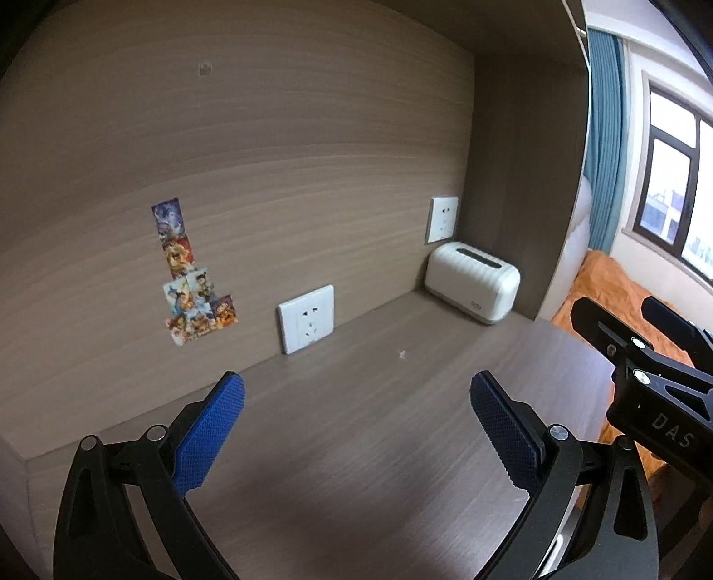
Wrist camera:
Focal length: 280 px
As for the surface at (558, 288) and the surface at (305, 172), the farther away is the surface at (558, 288).
From the lens, the surface at (517, 249) is about 46.4 centimetres away.
Of the surface at (430, 473) and the surface at (349, 341), the lower depth value goes to the surface at (430, 473).
The surface at (158, 305) lies at roughly 23.8 centimetres from the camera.
In camera coordinates, the surface at (246, 123) has a depth of 22.0 centimetres.
